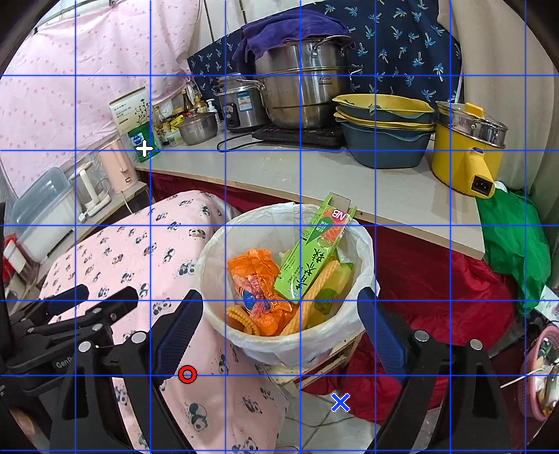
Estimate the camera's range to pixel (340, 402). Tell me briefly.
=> 66.0cm, roughly.
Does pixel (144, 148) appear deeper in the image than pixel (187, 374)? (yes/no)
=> yes
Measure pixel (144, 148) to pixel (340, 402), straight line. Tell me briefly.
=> Just about 144.0cm.
